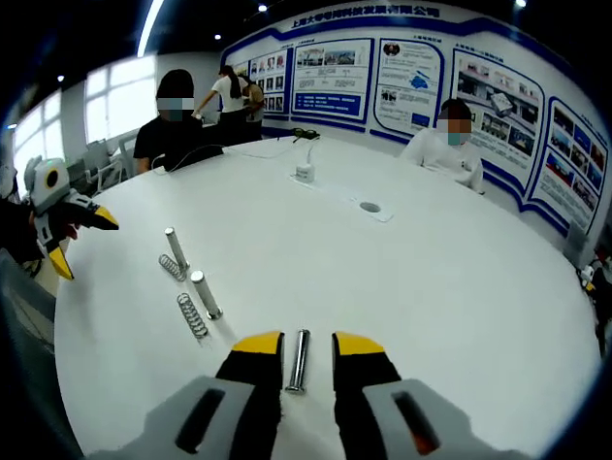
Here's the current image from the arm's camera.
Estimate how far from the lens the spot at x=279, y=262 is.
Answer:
24.6 cm.
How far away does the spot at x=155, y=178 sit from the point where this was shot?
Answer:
50.3 cm.
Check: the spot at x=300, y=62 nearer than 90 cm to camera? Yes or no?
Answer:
No.
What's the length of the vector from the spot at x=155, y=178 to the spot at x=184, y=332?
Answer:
56.6 cm.
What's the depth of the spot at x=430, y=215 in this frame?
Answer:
38.1 cm.
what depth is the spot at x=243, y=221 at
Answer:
31.6 cm.
